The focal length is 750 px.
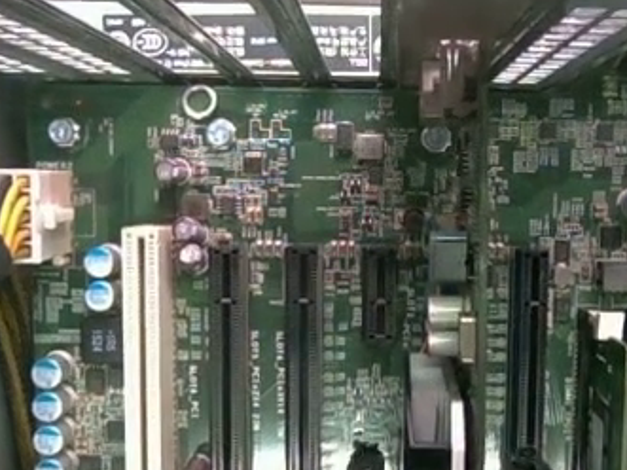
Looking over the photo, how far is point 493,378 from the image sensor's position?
202 mm

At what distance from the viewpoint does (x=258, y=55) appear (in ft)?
0.548

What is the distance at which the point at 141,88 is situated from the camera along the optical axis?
208 mm

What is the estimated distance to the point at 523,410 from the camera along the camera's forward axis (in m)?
0.202

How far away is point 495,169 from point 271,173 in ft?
0.200

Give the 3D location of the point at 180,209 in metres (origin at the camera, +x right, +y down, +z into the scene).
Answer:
(-0.035, -0.007, 0.208)

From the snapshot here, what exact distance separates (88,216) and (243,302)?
0.047 meters

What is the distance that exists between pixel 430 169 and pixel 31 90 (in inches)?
4.27

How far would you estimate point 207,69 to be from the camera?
187mm

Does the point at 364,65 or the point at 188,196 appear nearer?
the point at 364,65

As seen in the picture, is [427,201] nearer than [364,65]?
No

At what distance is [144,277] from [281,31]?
86mm

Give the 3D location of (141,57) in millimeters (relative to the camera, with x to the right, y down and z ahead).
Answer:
(-38, -40, 174)

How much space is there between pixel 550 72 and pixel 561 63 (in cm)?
1.5

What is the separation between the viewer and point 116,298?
207mm

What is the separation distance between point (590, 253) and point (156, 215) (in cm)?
11.9

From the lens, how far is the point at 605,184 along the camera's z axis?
0.651 feet

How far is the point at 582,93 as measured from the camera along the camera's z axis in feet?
0.648

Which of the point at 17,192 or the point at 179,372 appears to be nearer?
the point at 17,192

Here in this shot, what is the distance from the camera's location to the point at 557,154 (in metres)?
0.199

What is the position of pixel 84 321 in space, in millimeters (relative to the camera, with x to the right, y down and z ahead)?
(-61, 23, 209)
